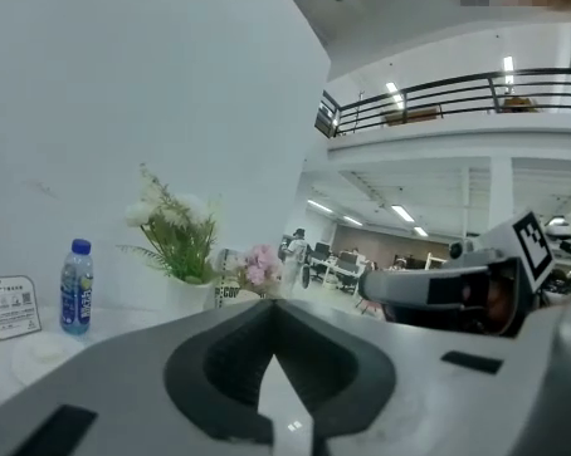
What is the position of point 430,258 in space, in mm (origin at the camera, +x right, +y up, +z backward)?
(4263, -979, -4898)

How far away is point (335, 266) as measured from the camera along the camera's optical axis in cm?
532.0

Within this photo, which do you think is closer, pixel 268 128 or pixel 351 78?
pixel 268 128

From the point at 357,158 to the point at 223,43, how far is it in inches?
103.47

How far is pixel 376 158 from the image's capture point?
245.0 cm

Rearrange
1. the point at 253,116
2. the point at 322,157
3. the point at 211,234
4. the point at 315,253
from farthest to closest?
1. the point at 315,253
2. the point at 322,157
3. the point at 253,116
4. the point at 211,234

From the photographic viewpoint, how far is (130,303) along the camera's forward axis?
442 millimetres

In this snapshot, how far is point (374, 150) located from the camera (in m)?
2.472

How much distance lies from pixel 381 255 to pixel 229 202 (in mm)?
5854

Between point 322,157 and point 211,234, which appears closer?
point 211,234

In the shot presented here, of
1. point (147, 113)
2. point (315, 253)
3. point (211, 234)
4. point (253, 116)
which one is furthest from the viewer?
point (315, 253)

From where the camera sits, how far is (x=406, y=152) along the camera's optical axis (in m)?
2.112

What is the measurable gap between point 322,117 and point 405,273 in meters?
3.607

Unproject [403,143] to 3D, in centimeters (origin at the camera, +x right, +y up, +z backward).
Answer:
(157.9, 107.1, -214.5)

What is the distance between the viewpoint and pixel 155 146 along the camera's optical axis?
420 millimetres

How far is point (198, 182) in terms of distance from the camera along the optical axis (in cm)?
52.1

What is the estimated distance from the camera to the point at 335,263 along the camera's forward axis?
5397 millimetres

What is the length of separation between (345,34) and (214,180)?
5.163 m

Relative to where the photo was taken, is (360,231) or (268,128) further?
(360,231)

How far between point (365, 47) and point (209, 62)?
4.337 metres

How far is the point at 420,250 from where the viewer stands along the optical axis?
511.8 cm

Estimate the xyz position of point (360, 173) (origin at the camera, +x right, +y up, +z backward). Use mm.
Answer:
(1470, 1027, -3467)

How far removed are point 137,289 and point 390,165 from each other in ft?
9.986
